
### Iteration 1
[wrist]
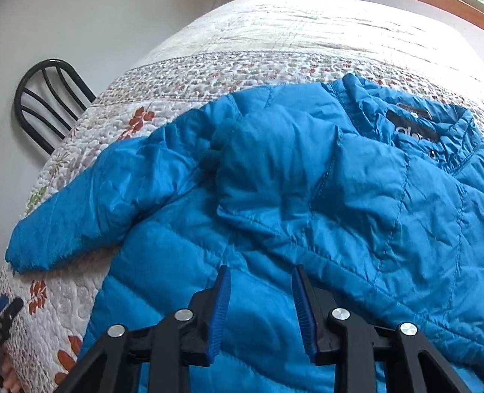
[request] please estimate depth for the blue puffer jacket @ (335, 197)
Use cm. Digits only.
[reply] 16.3
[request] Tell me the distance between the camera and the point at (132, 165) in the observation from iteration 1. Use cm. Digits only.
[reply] 21.8
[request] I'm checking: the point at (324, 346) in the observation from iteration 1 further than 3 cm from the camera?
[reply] Yes

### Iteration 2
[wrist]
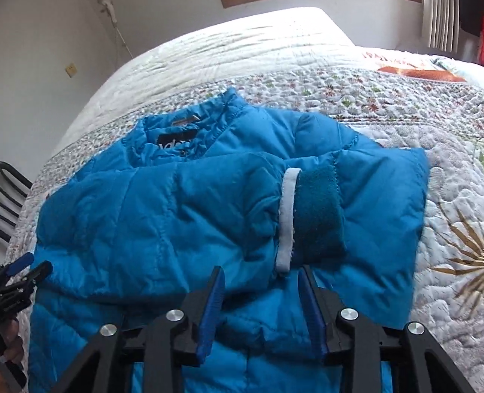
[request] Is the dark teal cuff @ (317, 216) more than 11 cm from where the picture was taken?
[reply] Yes
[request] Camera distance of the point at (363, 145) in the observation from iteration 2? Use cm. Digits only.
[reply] 18.0
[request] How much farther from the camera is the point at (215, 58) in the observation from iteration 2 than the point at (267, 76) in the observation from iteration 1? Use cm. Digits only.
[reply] 18.0
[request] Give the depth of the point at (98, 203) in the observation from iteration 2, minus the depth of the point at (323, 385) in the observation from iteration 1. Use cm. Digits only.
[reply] 11.5
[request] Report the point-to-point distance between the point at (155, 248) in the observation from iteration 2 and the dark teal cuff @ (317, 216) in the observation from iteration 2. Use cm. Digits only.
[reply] 11.9
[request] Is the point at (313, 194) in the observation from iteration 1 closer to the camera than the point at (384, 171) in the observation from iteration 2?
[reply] No
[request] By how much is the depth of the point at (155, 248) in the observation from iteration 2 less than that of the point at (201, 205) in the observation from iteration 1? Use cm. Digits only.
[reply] 2.8
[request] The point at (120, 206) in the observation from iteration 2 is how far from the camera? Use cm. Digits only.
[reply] 20.0
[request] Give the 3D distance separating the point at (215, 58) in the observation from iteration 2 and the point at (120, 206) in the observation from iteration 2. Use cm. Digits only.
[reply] 45.3
